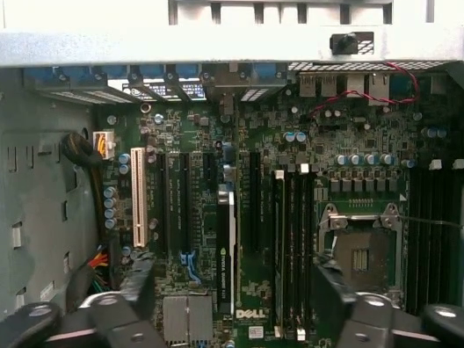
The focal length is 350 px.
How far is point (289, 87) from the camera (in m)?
0.300
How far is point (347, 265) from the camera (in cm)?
31.2
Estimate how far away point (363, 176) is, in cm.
30.8
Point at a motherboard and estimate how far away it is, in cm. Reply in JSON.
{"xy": [234, 188], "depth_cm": 24.7}
